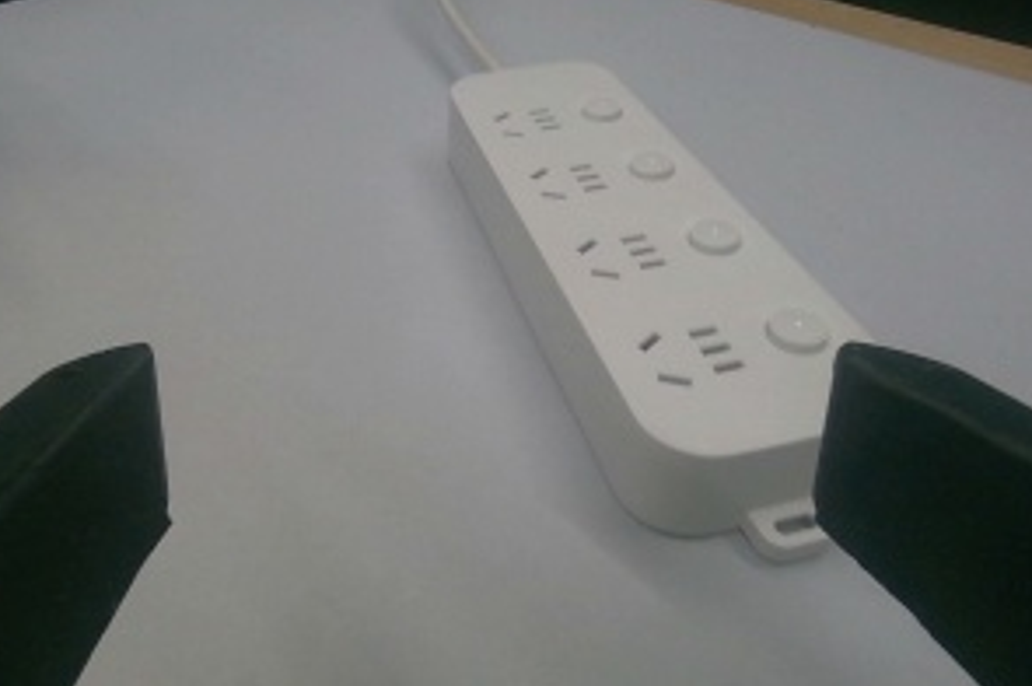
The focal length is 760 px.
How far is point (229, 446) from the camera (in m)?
0.212
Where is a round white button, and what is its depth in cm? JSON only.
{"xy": [652, 166], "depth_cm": 24.7}
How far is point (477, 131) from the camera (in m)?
0.273
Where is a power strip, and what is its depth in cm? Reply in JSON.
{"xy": [690, 327], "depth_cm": 19.2}
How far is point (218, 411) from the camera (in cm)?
22.1
